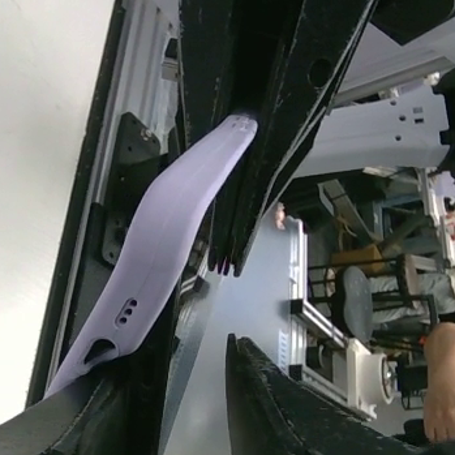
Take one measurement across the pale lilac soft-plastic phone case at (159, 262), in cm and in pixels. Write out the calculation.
True span: about 1.4 cm
Edges: (124, 244), (180, 274)
Apparent span = sqrt((180 - 124)^2 + (274 - 244)^2) = 64 px
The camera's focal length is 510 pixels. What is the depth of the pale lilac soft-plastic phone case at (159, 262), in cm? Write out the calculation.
Depth = focal length * true span / apparent span = 510 * 1.4 / 64 = 11.2 cm
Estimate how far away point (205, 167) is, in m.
0.126
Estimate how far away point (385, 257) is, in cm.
302.9
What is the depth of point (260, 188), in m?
0.194
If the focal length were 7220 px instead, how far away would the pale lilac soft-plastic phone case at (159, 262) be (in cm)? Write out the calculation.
Depth = focal length * true span / apparent span = 7220 * 1.4 / 64 = 157.9 cm
